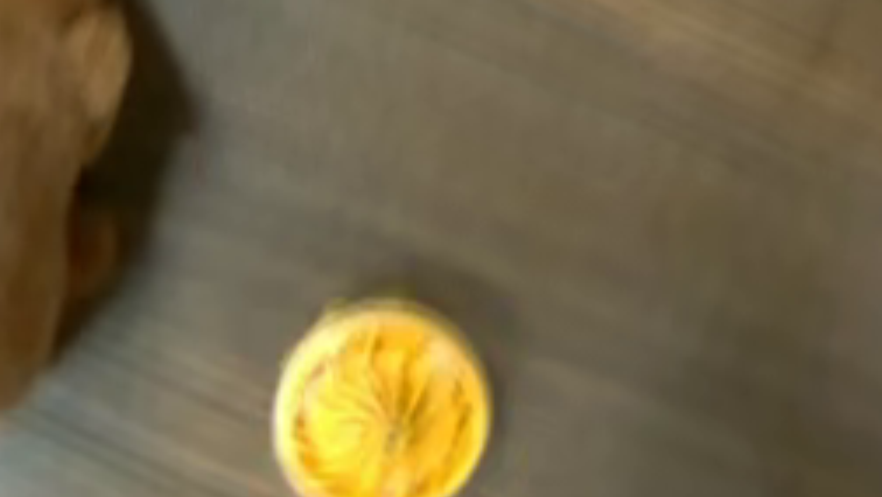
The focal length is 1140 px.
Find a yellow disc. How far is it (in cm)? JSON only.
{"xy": [383, 390], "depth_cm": 26.7}
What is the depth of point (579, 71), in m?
0.293
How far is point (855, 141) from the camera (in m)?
0.303
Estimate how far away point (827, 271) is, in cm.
30.4
